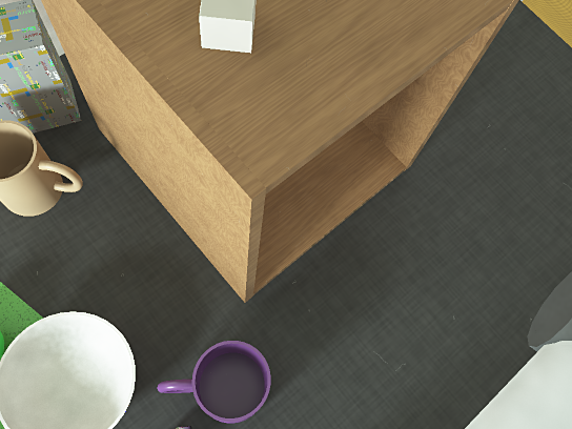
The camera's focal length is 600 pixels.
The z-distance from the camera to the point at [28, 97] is 67.8 cm.
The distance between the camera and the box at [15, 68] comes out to 62.6 cm.
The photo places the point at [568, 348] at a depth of 40.9 cm.
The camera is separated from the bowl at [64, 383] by 64.8 cm.
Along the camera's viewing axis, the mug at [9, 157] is 70.2 cm out.
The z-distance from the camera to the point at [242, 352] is 66.2 cm.
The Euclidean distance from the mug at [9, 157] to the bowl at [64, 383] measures 26.4 cm.
